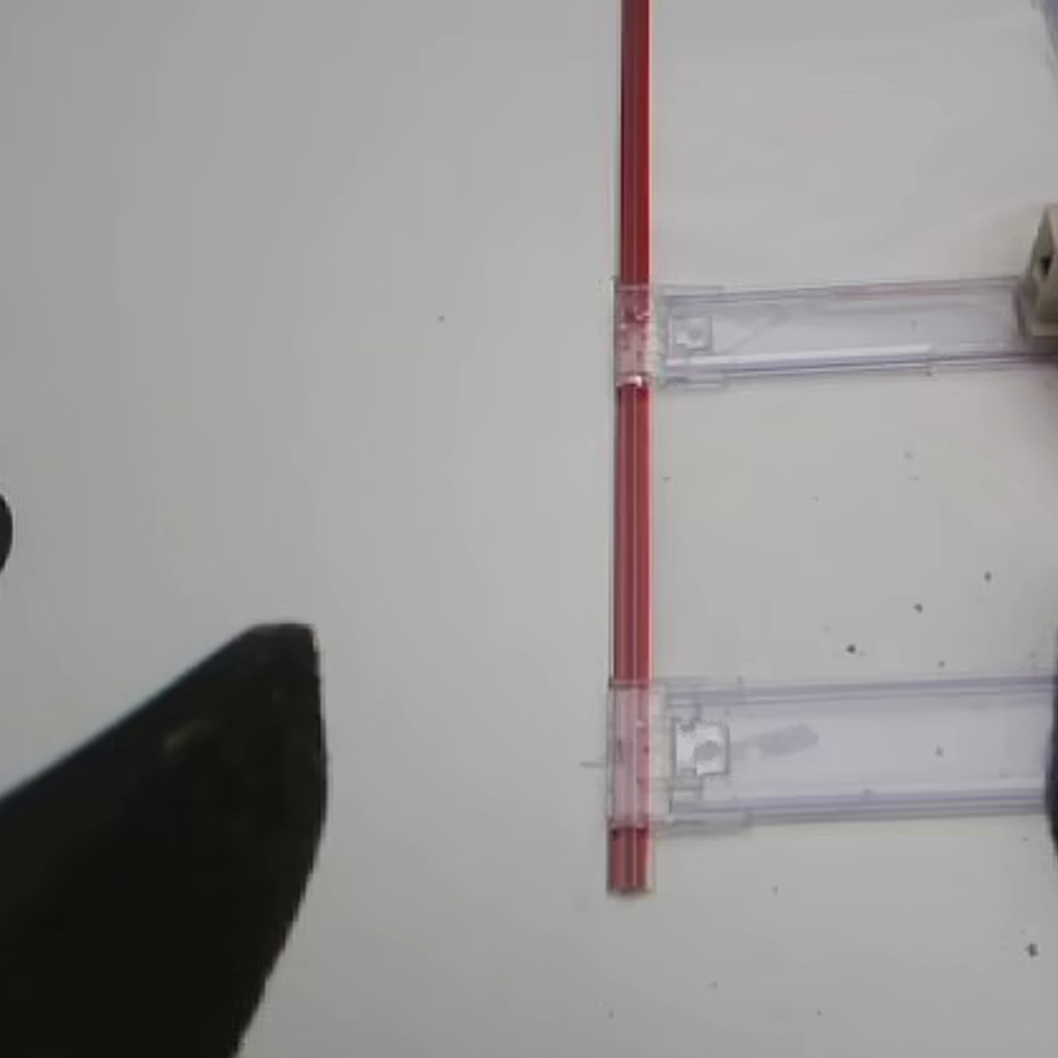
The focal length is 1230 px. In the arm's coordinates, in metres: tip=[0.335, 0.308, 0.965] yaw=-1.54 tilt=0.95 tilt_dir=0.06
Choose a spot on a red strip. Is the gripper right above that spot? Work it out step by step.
Red strip: at (635, 602)
Going straight down, the gripper lands at: (709, 1019)
Offset right in the picture: about -0.019 m
Offset up in the picture: about 0.109 m
Picture right, in the arm's axes = (cos(yaw), sin(yaw)) = (cos(-1.54), sin(-1.54)) = (0.031, -1.000)
Picture up, in the arm's axes = (-sin(yaw), cos(yaw)) = (1.000, 0.031)
Move = offset right * picture right + offset up * picture up = -0.019 * (0.031, -1.000) + 0.109 * (1.000, 0.031) = (0.108, 0.022) m
New position = tip + move = (0.335, 0.308) + (0.108, 0.022) = (0.443, 0.330) m
Distance to move = sqrt(0.108^2 + 0.022^2) = 0.110 m
Lined up (within 0.02 m)? 0.110 >= 0.02, so no
